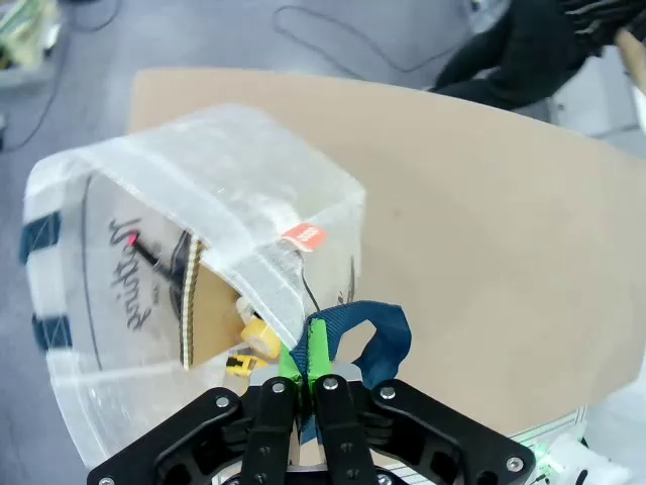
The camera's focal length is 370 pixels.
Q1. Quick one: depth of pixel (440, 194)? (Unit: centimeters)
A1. About 52.6 centimeters.

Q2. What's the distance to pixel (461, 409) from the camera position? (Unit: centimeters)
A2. About 55.2 centimeters.

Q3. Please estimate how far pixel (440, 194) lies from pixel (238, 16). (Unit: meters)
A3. About 1.315 meters.

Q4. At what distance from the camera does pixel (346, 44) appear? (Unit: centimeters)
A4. About 141.7 centimeters.

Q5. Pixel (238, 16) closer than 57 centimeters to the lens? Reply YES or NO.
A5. NO.

